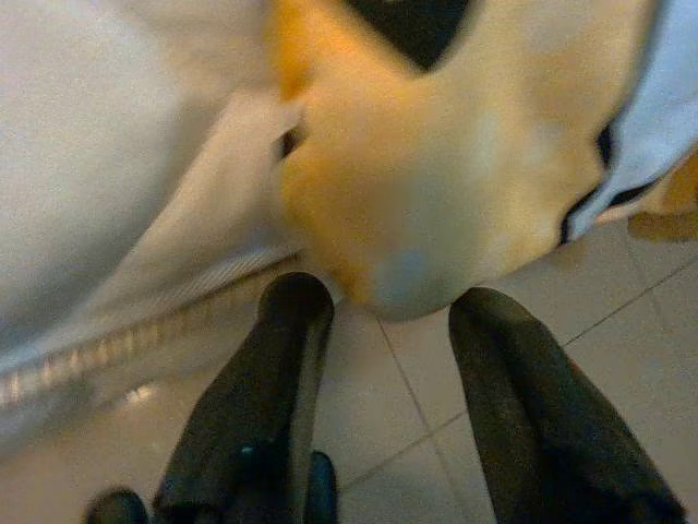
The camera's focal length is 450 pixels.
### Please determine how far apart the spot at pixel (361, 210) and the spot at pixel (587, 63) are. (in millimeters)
It's about 42 mm.

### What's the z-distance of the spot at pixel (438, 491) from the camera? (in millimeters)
Approximately 632 mm.

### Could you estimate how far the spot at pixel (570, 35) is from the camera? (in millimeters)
Roughly 65 mm from the viewpoint.

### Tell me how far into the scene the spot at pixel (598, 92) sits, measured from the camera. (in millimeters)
73 mm, roughly.

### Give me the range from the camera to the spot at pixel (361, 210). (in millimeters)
Depth: 67 mm.

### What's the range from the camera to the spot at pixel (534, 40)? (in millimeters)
Approximately 63 mm.

